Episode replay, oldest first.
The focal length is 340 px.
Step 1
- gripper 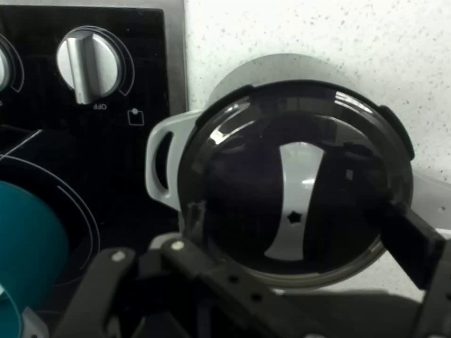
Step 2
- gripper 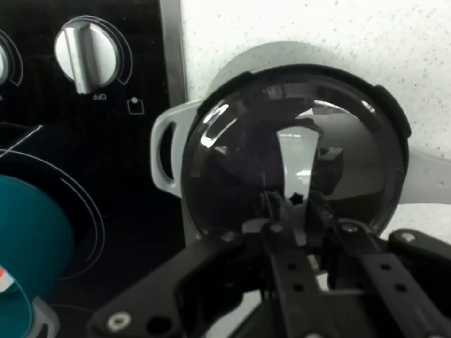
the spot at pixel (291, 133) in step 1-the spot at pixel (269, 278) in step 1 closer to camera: spot at pixel (291, 133) in step 1
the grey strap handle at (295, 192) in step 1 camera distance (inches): 6
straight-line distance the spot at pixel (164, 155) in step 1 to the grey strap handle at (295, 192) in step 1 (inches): 3
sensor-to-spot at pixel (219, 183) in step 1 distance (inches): 6
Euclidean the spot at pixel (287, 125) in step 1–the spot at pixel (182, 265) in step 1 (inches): 3
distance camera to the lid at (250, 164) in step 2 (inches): 7
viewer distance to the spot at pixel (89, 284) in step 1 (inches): 4
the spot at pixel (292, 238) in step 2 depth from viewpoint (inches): 5
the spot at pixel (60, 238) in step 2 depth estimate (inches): 11
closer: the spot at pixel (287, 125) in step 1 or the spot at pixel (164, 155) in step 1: spot at pixel (287, 125) in step 1
